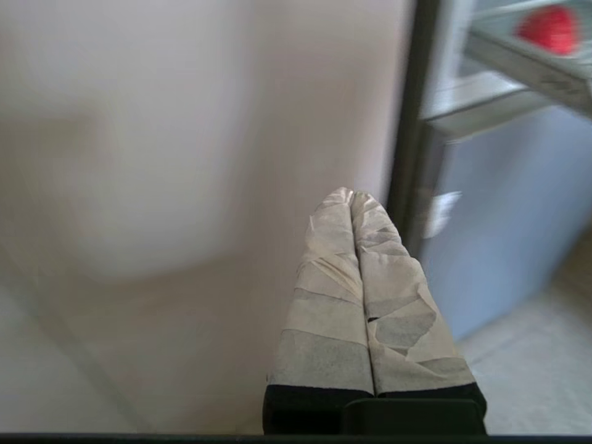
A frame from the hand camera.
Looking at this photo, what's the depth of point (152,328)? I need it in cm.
Approximately 64.1 centimeters.

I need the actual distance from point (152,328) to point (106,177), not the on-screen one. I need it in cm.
Approximately 28.8 centimeters.

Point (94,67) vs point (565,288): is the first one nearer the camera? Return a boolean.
True

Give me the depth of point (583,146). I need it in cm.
Approximately 75.2 centimeters.

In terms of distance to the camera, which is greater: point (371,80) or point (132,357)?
Point (132,357).

